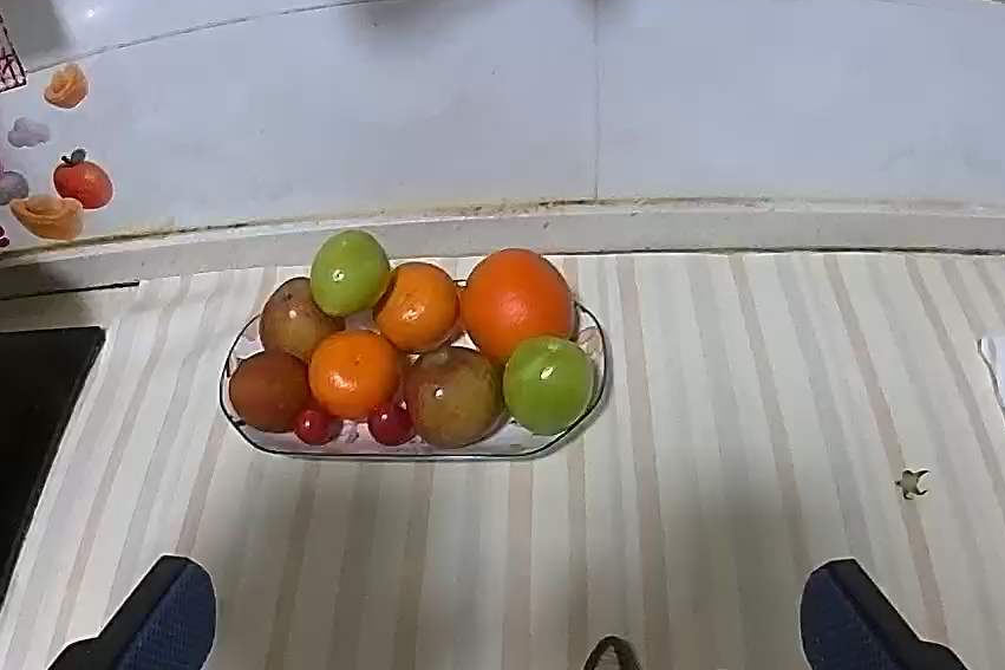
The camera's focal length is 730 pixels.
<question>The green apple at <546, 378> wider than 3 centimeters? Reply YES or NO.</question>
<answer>YES</answer>
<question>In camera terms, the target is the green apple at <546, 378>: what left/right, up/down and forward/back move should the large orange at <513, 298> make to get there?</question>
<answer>Right by 1.9 centimeters, down by 5.1 centimeters, back by 4.1 centimeters</answer>
